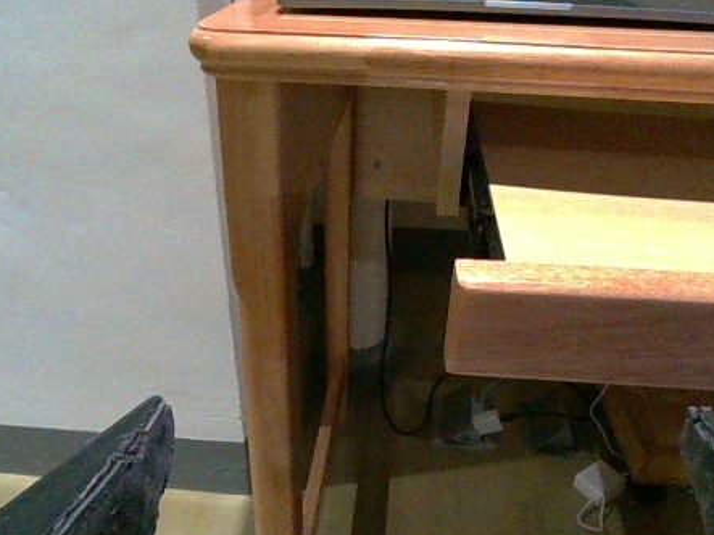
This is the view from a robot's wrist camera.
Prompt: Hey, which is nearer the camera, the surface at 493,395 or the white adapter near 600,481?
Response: The closer one is the white adapter near 600,481.

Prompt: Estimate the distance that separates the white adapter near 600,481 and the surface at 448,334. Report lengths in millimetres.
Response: 813 millimetres or so.

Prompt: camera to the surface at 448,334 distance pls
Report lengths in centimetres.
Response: Depth: 26.4 centimetres.

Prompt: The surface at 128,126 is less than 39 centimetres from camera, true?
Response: Nope.

